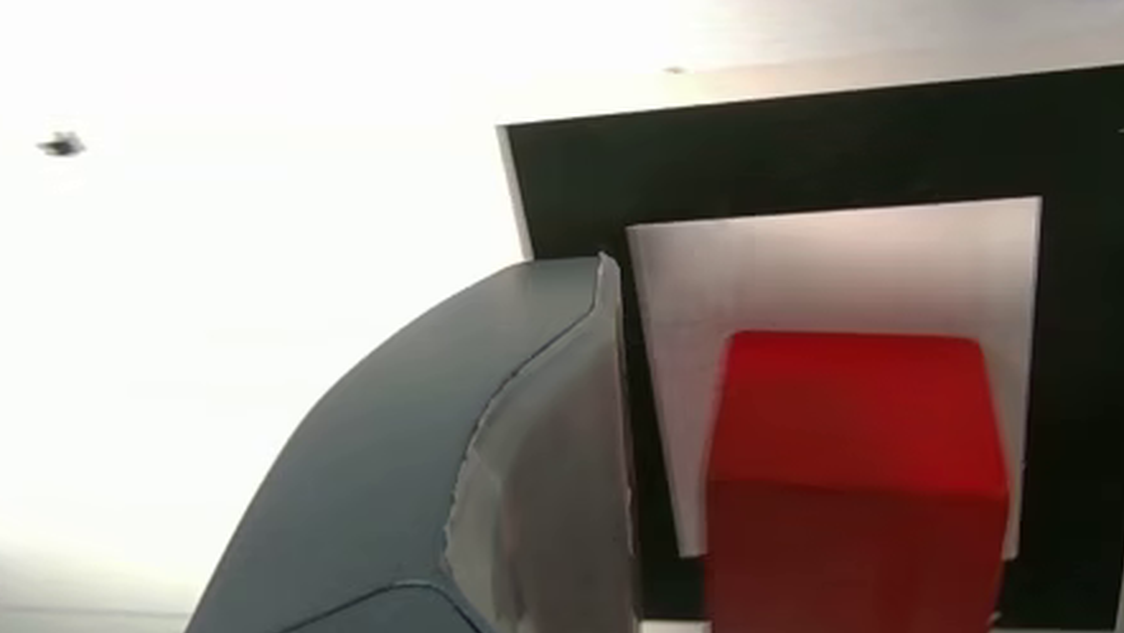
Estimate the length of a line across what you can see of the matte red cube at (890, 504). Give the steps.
Actual size ≈ 3.9 cm
Endpoints: (707, 500), (1007, 508)
Apparent size = sqrt((1007 - 707)^2 + (508 - 500)^2) = 300 px
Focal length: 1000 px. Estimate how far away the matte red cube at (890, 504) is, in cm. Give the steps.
Distance from the camera = focal length * actual size / apparent size = 1000 * 3.9 / 300 = 13.0 cm
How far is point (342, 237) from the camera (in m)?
0.171
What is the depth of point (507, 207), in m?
0.162
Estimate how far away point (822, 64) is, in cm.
14.1
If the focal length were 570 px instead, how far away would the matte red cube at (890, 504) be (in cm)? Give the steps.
Distance from the camera = focal length * actual size / apparent size = 570 * 3.9 / 300 = 7.4 cm
